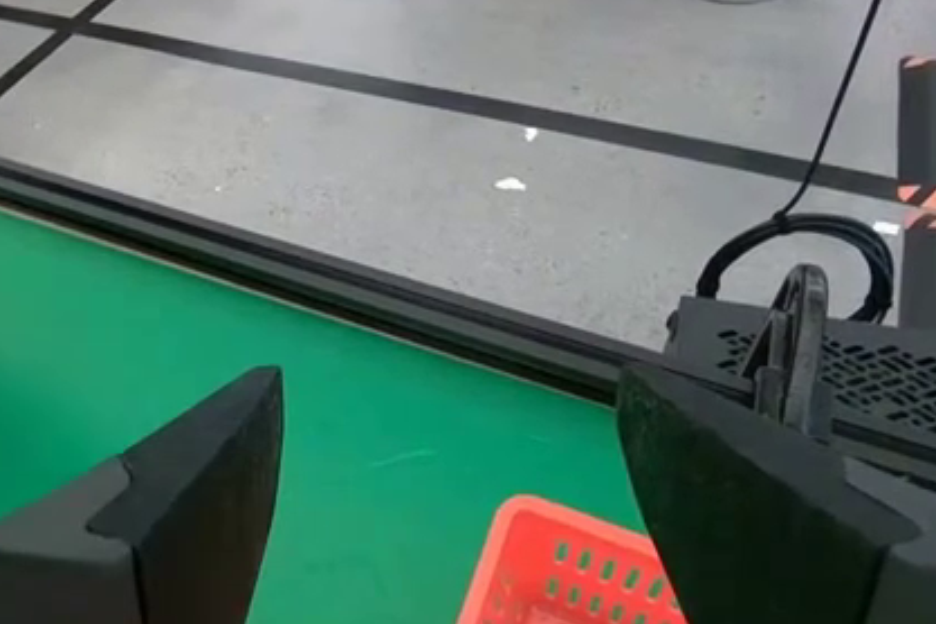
Is the gripper more to the left than the orange basket at (571, 609) is? True or false?
Answer:
true
From where this photo was taken, how far away is the orange basket at (571, 609) in mm?
Answer:
233
